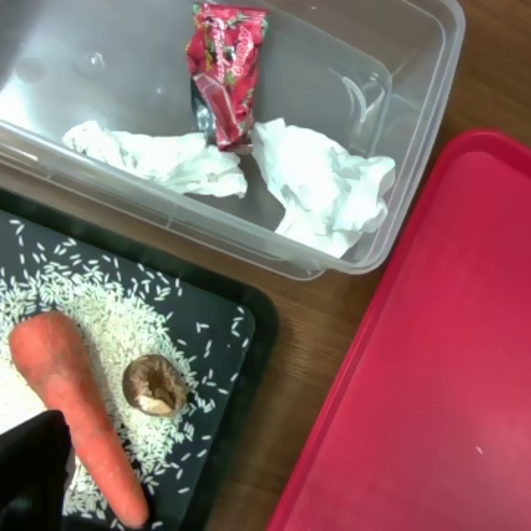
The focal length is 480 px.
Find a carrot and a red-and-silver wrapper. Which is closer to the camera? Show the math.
Carrot: pixel (71, 390), depth ~ 28.1 cm
Red-and-silver wrapper: pixel (227, 67), depth ~ 34.3 cm
Comparison: 28.1 < 34.3
Answer: carrot
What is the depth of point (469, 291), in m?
0.383
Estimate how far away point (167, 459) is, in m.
0.318
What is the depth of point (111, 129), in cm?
33.4
